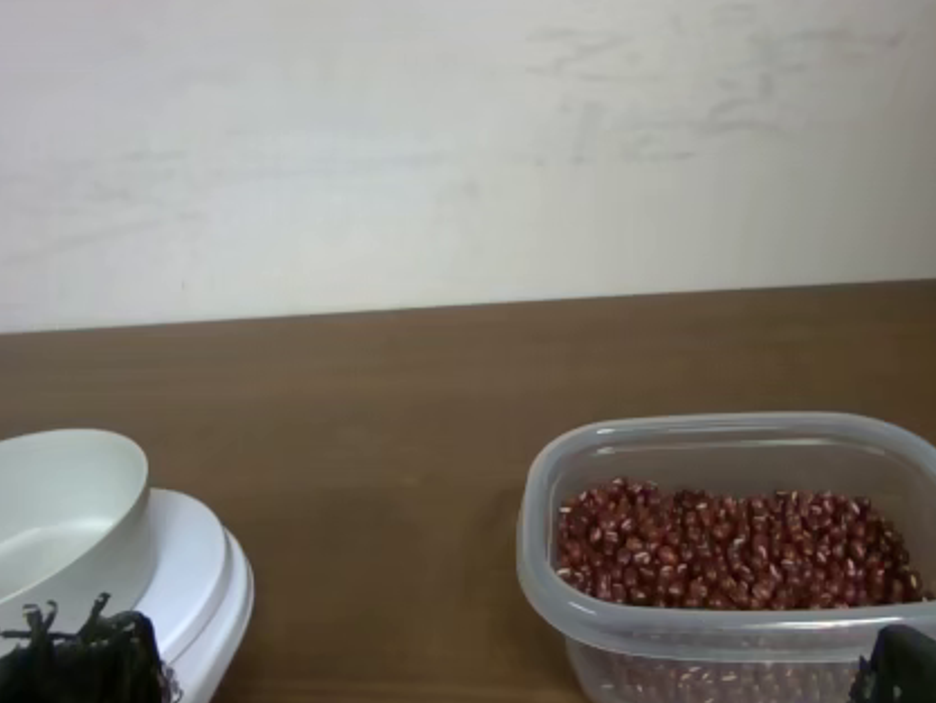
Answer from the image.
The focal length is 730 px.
TCP lateral offset to the tub at x=762, y=558:
Right by 9 cm
the tub at x=762, y=558 distance along gripper axis:
15 cm
